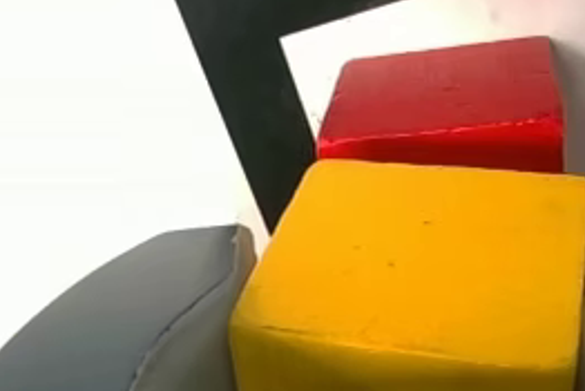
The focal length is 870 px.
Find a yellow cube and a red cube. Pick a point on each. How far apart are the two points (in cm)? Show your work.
Yellow cube: at (414, 358), depth ≈ 9.6 cm
Red cube: at (443, 108), depth ≈ 14.9 cm
Difference in the image plane ≈ 4.3 cm
Depth difference = 14.9 - 9.6 = 5.3 cm
Total distance = √(difference in the image plane² + depth difference²) = √(4.3² + 5.3²) = 6.8 cm
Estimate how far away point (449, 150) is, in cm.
14.4
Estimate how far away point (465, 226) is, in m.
0.110
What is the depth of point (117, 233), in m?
0.215
